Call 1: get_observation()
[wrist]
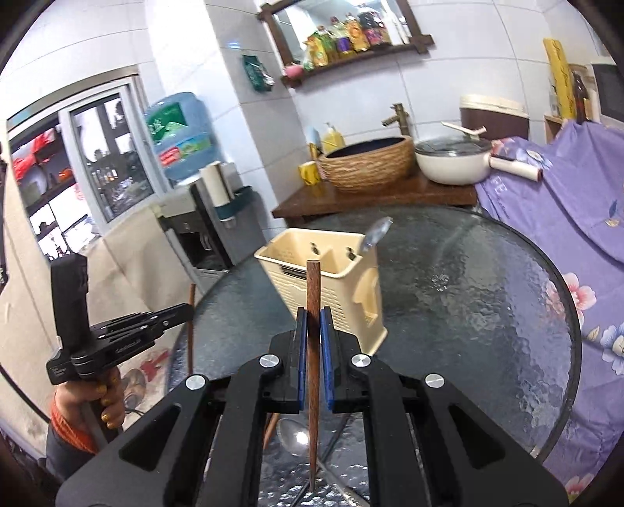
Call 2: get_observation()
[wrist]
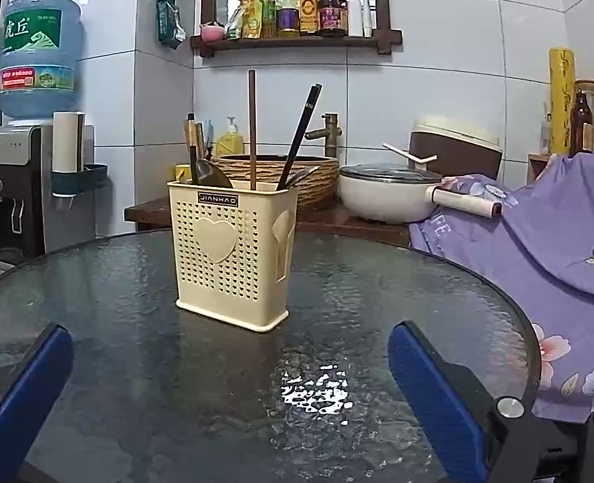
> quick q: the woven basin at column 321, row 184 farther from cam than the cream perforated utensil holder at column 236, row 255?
Yes.
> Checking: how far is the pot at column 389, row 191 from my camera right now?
927mm.
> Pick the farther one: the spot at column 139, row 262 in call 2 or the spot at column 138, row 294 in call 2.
The spot at column 139, row 262 in call 2.
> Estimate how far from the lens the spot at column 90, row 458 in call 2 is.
213mm.
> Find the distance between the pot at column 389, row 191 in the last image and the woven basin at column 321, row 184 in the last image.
217mm.
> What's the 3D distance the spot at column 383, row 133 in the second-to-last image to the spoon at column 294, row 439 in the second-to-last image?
1184mm.
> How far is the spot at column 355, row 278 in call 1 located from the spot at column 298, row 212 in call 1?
741mm.
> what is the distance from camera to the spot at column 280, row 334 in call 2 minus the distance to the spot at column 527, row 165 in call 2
-817mm.
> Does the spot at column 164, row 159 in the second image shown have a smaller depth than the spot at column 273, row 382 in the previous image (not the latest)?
No.
